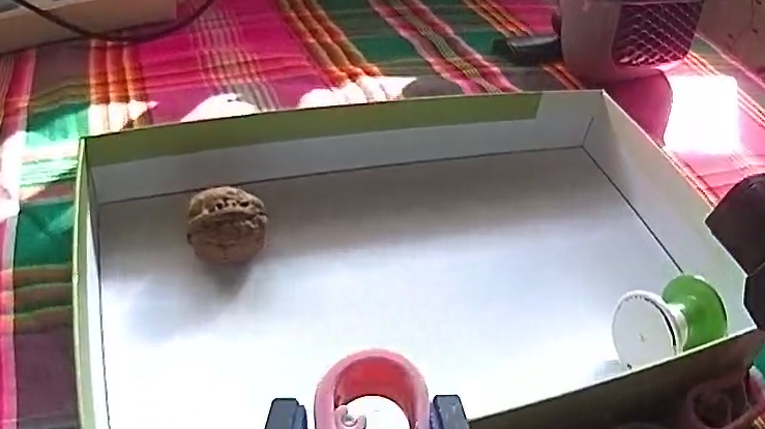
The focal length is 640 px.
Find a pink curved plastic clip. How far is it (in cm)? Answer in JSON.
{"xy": [373, 378], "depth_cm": 11.7}
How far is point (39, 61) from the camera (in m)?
0.337
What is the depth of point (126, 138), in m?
0.231
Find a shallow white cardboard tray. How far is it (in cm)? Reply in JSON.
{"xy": [363, 275], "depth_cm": 23.8}
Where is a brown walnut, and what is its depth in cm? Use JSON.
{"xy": [225, 221], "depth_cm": 22.0}
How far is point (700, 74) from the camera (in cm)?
41.8
